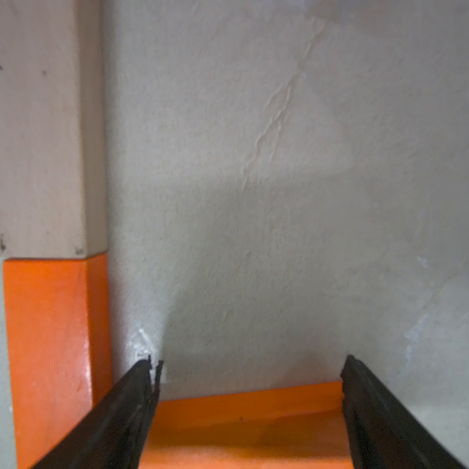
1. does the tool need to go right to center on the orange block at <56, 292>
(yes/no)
no
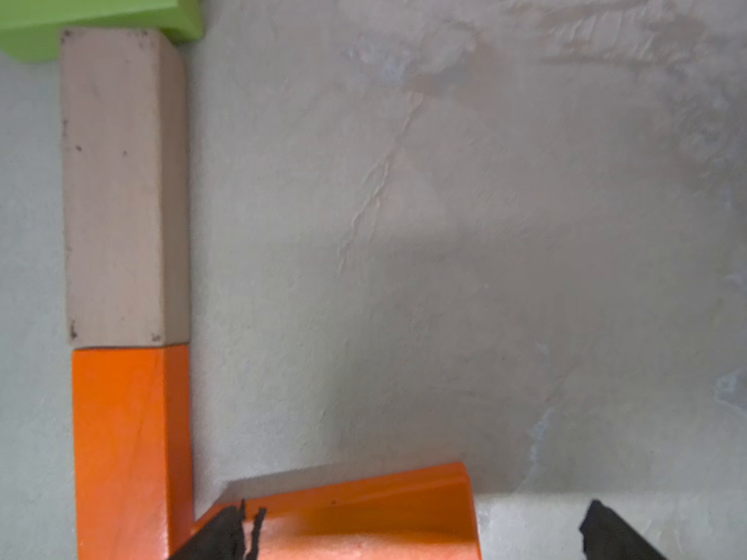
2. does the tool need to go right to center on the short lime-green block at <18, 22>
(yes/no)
no
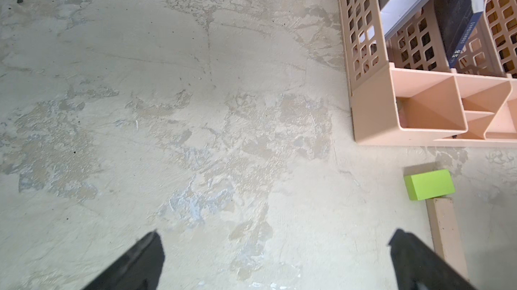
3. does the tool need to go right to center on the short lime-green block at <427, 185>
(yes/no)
yes
